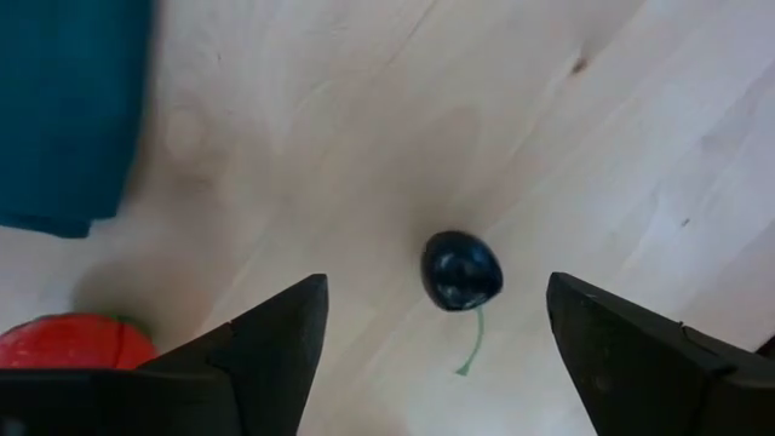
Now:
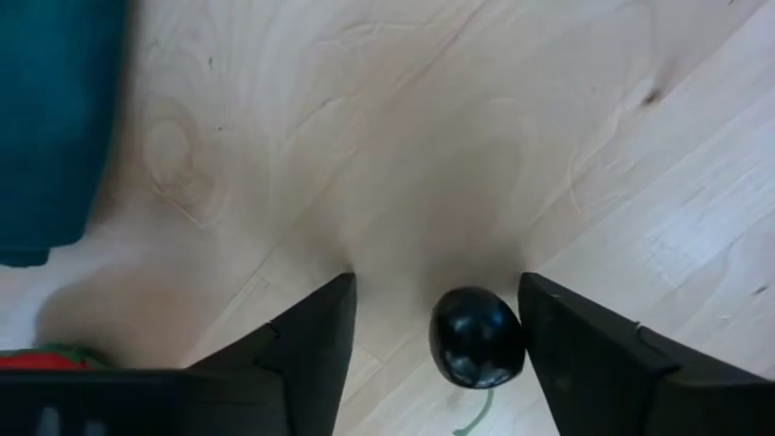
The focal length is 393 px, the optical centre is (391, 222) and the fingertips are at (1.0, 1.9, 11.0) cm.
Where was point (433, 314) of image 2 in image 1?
[421, 256]
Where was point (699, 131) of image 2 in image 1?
[619, 92]
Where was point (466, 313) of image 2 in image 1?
[449, 250]
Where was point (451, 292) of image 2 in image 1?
[434, 236]
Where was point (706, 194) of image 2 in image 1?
[631, 145]
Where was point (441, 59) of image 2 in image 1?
[405, 48]
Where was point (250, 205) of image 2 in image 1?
[255, 178]
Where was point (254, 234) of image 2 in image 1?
[260, 204]
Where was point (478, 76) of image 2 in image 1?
[437, 61]
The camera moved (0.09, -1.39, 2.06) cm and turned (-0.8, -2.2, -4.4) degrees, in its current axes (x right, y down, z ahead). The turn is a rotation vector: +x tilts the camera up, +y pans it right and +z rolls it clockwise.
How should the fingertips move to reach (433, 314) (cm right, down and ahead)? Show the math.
Match in image 1: (421, 256)
Lens distortion: small
Corrected for the turn = (421, 256) rotated by (0.8, 2.2, 4.4) degrees = (434, 253)
Parallax in y = 253 - 314 = -61 px
Pixels from centre = 253 - 222 = 31 px
Depth = (focal length × move down - pixels from centre × move ahead) / parallax = (393 × (-1.39) - 31 × 2.06) / (-61) = (-546.27 - 63.86) / (-61) = -610.13 / (-61) = 10.0 cm
Right of the camera = (x - centre x) × depth / focal length = (433 - 391) × 10.0 / 393 = 1.1 cm
Down from the camera = (y - centre y) × depth / focal length = (314 - 222) × 10.0 / 393 = 2.3 cm
From the fingertips = (right, down, depth) - fingertips = (1.1, 2.3, 10.0) - (1.0, 1.9, 11.0) = (0.1, 0.4, -1.0) cm
Between the fingers? yes
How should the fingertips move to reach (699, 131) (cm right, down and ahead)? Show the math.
Match in image 1: (619, 92)
Lens distortion: small
Corrected for the turn = (619, 92) rotated by (0.8, 2.2, 4.4) degrees = (651, 102)
Parallax in x = 651 - 699 = -48 px
Pixels from centre = 651 - 391 = 260 px
Depth = (focal length × move right - pixels from centre × move ahead) / parallax = (393 × 0.09 - 260 × 2.06) / (-48) = (35.37 - 535.6) / (-48) = -500.23 / (-48) = 10.4 cm
Right of the camera = (x - centre x) × depth / focal length = (699 - 391) × 10.4 / 393 = 8.2 cm
Down from the camera = (y - centre y) × depth / focal length = (131 - 222) × 10.4 / 393 = -2.4 cm
From the fingertips = (right, down, depth) - fingertips = (8.2, -2.4, 10.4) - (1.0, 1.9, 11.0) = (7.2, -4.3, -0.6) cm
Between the fingers? no
